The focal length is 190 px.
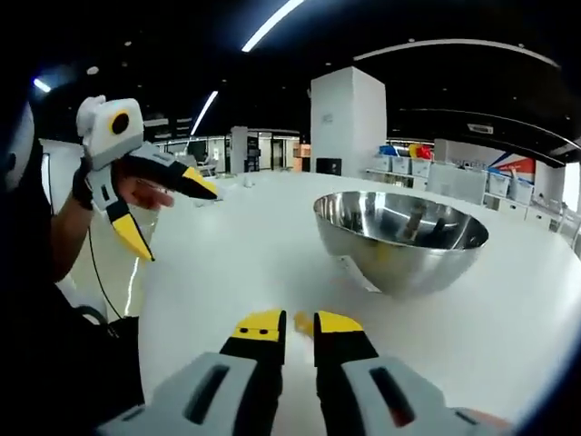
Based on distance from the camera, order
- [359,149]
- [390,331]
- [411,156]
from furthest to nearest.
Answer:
[359,149], [411,156], [390,331]

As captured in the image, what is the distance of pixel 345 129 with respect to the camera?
2.778 meters

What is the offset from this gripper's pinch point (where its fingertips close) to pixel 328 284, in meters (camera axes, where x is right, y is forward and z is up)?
(0.022, 0.084, -0.021)

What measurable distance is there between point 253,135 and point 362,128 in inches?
174.91

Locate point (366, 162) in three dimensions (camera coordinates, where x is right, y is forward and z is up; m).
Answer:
(1.101, 2.933, 0.936)

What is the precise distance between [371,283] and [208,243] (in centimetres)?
27.5

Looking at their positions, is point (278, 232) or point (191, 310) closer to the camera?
point (191, 310)

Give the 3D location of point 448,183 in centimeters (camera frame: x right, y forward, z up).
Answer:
(105.6, 104.5, 25.5)

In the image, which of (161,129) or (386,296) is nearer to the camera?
(386,296)

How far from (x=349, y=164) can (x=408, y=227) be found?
9.380ft

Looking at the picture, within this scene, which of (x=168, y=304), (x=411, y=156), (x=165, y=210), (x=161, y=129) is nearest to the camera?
(x=168, y=304)

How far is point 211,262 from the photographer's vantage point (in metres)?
0.252

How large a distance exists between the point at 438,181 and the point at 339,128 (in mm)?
2200

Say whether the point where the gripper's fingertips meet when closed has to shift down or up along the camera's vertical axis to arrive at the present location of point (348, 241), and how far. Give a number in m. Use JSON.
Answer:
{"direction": "up", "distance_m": 0.039}

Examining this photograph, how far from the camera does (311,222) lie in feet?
1.357

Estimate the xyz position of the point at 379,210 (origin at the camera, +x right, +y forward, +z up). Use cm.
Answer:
(11.2, 25.2, 1.2)

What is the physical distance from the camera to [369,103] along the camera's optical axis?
273.4 centimetres

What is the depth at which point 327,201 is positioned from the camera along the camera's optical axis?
0.234 m

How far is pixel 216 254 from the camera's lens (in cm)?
27.4

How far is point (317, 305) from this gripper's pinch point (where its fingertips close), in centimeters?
6.1

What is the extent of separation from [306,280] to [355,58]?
11.762ft

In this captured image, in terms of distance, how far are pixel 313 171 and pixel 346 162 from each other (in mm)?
769

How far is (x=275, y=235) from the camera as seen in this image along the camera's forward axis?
35.0 centimetres

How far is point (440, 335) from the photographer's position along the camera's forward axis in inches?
4.59

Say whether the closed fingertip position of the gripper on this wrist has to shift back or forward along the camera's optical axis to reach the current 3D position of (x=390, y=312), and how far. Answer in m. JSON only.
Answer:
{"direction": "forward", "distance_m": 0.033}

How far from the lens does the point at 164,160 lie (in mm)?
175

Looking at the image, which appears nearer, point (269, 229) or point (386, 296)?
point (386, 296)
